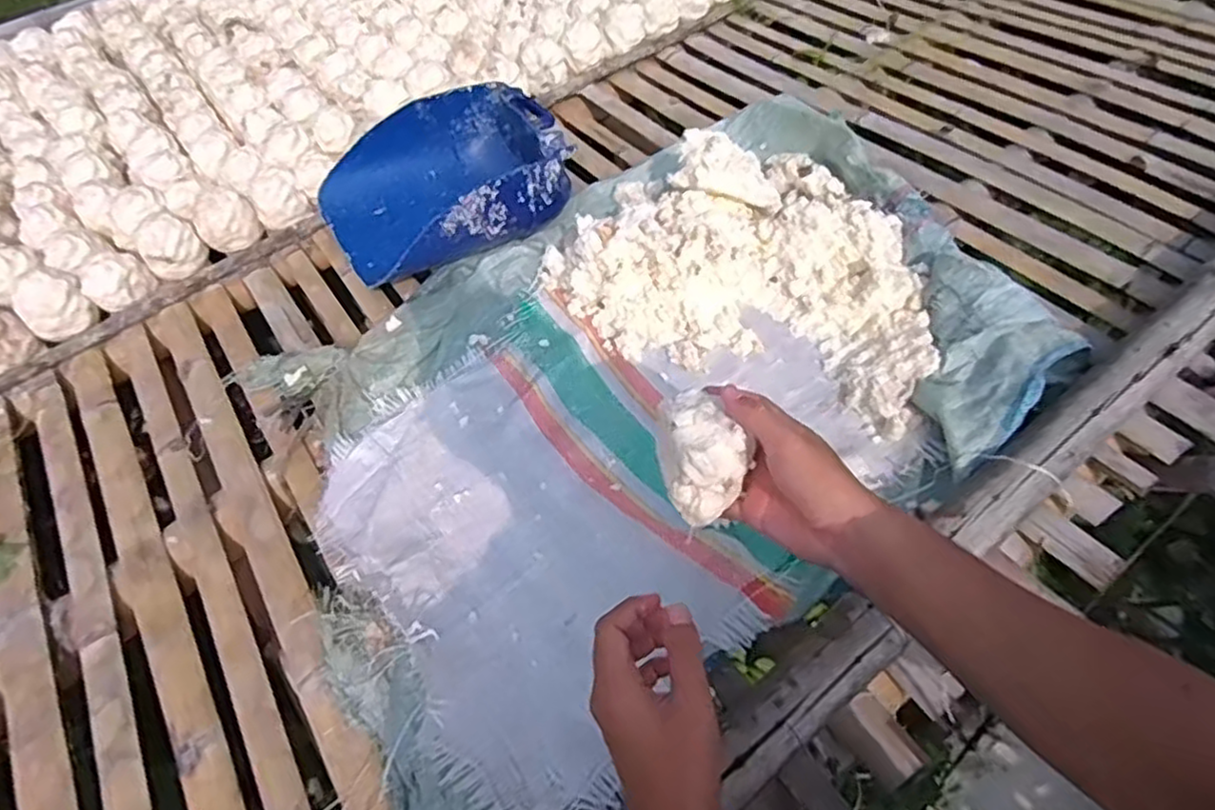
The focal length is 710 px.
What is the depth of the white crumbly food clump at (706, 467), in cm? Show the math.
Endpoints: (702, 389), (702, 528)
Real size ≈ 10.5 cm
Size in pixels = 528 - 389 = 139 px
Distance = focal length × real size / size in pixels = 710 × 10.5 / 139 = 53.6 cm
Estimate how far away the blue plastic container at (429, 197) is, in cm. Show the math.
Endpoints: (323, 219), (562, 131)
Real size ≈ 37.6 cm
Size in pixels = √((562 - 323)² + (219 - 131)²) = 255 px
Distance = focal length × real size / size in pixels = 710 × 37.6 / 255 = 104.7 cm
